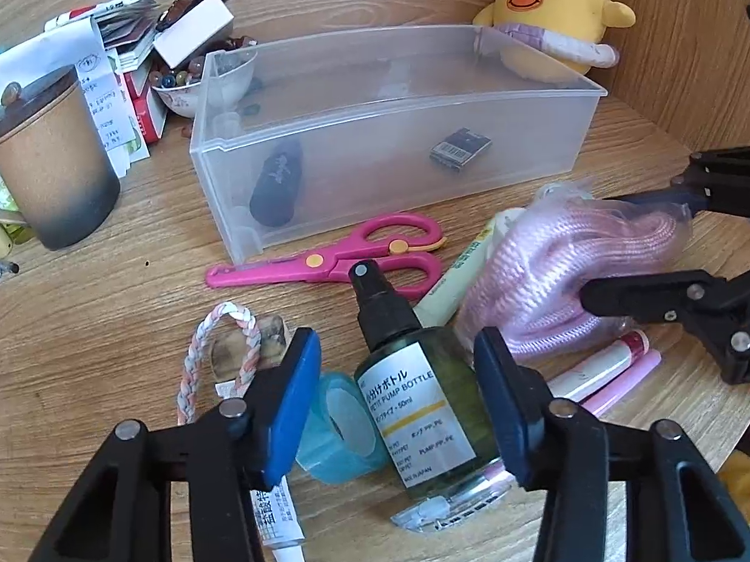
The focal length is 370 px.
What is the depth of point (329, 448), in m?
0.104
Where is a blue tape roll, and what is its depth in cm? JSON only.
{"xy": [342, 445], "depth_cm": 10.4}
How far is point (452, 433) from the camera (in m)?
0.102
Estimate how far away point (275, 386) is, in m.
0.086
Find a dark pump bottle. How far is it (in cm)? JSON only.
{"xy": [416, 380], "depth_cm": 11.3}
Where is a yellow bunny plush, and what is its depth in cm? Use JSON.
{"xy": [554, 5], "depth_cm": 30.7}
